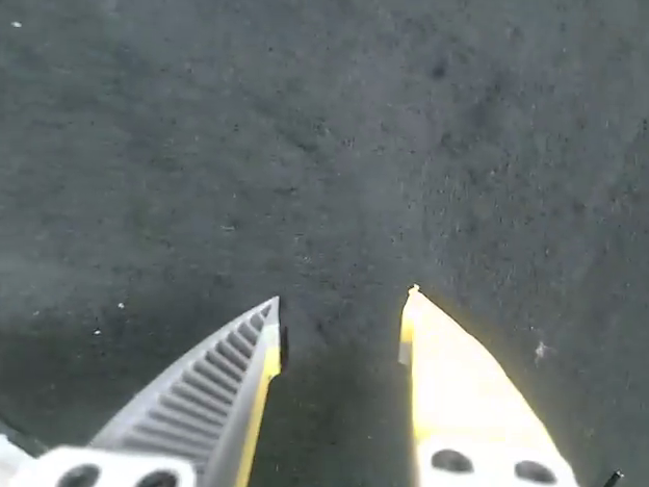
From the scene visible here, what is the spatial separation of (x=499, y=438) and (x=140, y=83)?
139 mm

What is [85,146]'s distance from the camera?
14.8cm

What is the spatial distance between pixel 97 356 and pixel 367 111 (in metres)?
0.130

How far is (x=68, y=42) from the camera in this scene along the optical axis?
14.0cm

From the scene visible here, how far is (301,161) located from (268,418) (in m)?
0.102

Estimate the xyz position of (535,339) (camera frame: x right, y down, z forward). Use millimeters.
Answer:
(101, 46, 231)

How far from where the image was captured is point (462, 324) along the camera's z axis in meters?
0.214

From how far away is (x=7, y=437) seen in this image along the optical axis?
0.507 feet

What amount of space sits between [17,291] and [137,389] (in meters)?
0.052

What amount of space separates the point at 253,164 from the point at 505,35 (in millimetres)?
115

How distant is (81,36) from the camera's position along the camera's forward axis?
141mm

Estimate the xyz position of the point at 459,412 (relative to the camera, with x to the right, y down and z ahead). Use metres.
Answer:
(0.024, 0.030, 0.087)

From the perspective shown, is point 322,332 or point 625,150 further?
point 625,150

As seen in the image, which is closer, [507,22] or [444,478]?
[444,478]

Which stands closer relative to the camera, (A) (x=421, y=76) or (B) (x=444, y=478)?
(B) (x=444, y=478)

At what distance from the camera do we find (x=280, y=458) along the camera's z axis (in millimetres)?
196

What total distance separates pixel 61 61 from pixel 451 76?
13.8 cm

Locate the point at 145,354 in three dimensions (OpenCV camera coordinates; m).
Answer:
(-0.064, 0.039, 0.168)

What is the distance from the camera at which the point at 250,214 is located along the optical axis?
17.0 centimetres

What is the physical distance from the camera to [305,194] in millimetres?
176

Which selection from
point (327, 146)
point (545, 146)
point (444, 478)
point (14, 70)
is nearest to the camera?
point (444, 478)

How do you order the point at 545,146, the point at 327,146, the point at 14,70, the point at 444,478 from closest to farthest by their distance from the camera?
the point at 444,478
the point at 14,70
the point at 327,146
the point at 545,146

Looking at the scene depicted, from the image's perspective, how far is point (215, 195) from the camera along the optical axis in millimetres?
165
